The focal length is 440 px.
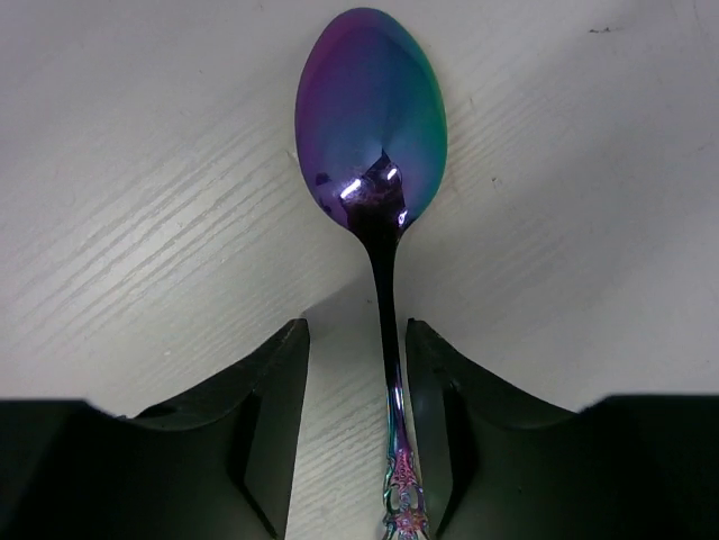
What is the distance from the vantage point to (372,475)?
161 millimetres

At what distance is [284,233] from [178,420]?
0.084 meters

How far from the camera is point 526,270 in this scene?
0.475 ft

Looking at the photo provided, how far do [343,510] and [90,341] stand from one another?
110mm

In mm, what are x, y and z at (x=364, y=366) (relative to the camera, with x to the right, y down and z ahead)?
(3, 34, 152)

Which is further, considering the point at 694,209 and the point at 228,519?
the point at 694,209

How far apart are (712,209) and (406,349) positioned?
108mm

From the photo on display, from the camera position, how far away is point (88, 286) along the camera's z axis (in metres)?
0.148

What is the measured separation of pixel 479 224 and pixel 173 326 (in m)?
0.107

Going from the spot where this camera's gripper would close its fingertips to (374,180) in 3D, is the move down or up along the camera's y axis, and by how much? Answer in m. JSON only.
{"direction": "up", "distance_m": 0.045}

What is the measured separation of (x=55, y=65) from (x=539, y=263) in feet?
0.537

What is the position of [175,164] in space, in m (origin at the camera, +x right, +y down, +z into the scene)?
(-0.057, -0.033, 0.139)

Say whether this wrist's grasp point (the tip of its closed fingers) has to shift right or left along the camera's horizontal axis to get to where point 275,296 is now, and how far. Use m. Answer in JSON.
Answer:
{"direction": "left", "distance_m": 0.027}

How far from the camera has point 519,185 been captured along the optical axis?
139 millimetres

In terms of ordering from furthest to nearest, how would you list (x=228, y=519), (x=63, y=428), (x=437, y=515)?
(x=437, y=515), (x=228, y=519), (x=63, y=428)

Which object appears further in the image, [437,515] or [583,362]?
[583,362]

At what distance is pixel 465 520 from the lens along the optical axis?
7.0 centimetres

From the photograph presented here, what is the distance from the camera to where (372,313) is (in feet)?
0.486

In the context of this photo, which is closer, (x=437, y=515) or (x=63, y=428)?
(x=63, y=428)

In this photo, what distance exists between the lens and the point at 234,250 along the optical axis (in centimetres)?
14.5

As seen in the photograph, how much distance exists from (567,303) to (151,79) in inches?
5.93

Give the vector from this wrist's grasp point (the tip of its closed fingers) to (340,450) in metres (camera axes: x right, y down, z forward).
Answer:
(-0.005, 0.045, 0.010)

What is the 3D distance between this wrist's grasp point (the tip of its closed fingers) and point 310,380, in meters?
0.025

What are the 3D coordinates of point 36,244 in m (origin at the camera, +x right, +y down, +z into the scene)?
(-0.106, -0.008, 0.145)

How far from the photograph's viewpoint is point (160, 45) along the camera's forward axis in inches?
5.19

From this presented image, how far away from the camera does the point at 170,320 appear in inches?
5.90

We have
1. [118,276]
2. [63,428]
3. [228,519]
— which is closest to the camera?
[63,428]
